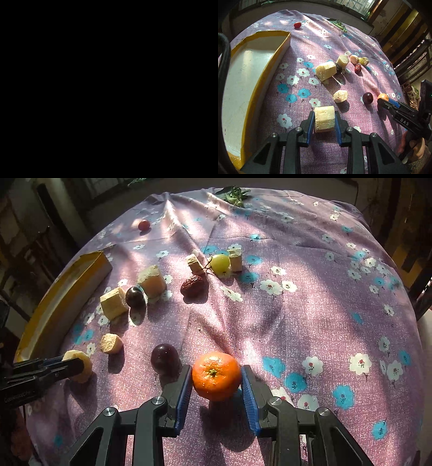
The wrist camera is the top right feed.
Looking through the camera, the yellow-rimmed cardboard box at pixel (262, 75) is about 8.8 centimeters away.
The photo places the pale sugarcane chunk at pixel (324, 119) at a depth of 10.1 centimeters.
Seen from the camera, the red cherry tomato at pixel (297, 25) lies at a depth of 23.9 centimeters.
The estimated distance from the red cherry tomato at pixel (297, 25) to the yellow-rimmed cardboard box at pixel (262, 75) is 29.4 centimeters.
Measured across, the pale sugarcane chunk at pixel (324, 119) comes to 2.6 centimeters.
